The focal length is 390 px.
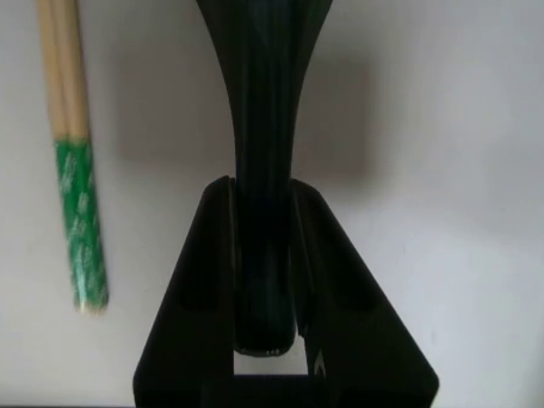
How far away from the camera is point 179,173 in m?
0.154

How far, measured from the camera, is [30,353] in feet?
0.565

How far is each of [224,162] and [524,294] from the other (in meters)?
0.138

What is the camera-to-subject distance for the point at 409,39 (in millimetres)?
145

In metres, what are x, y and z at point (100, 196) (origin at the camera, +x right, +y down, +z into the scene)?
(-0.070, -0.003, 0.154)

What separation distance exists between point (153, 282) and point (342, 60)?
0.117 meters

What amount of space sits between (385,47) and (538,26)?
5.2 cm

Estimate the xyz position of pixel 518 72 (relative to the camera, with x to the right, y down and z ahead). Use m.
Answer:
(0.090, -0.048, 0.152)

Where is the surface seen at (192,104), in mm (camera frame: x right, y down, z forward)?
(-31, -38, 147)

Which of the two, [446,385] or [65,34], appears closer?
[65,34]

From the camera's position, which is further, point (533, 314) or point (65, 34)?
point (533, 314)

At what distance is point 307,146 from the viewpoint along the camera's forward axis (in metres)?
0.153

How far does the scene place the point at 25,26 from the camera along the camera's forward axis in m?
0.138

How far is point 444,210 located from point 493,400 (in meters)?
0.094

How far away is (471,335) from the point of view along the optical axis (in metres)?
0.179

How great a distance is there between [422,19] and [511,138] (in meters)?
0.059

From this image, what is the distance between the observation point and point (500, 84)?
0.502 ft

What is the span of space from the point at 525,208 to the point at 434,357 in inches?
2.89

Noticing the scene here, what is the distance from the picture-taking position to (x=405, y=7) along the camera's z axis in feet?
0.461

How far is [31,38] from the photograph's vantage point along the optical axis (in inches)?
5.49
